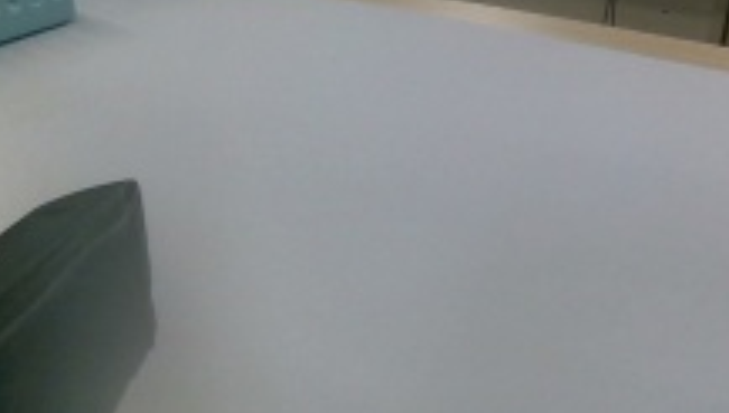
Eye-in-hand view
Determine whether the point at x=384, y=115 or the point at x=505, y=277 is closer to the camera.

The point at x=505, y=277 is closer to the camera.

distance camera the point at x=555, y=48

I'd say 43.8 cm.

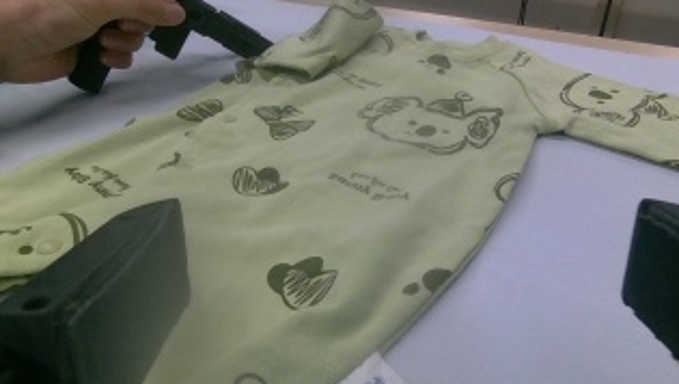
Determine whether the point at x=533, y=167 or the point at x=218, y=268 is closer to the camera.

The point at x=218, y=268 is closer to the camera.

distance camera the point at x=395, y=186

I'd say 24.6 cm.

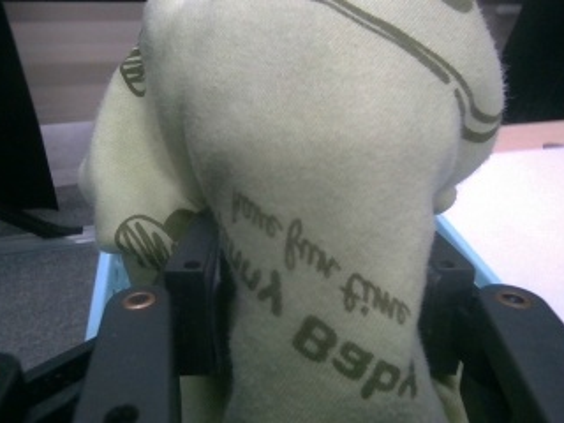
Determine whether the point at x=111, y=212 or the point at x=203, y=43 is closer to the camera.

The point at x=203, y=43 is closer to the camera.

distance camera the point at x=205, y=362

I'd say 7.4 cm.

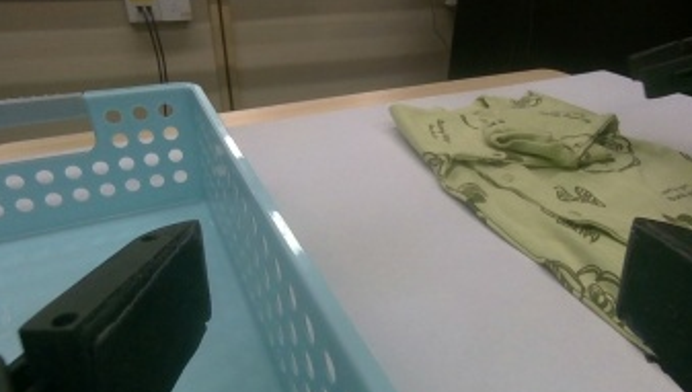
Determine whether the point at x=506, y=126 or the point at x=403, y=376 is closer to the camera.

The point at x=403, y=376 is closer to the camera.

distance camera the point at x=432, y=175

I'd say 36.7 cm.

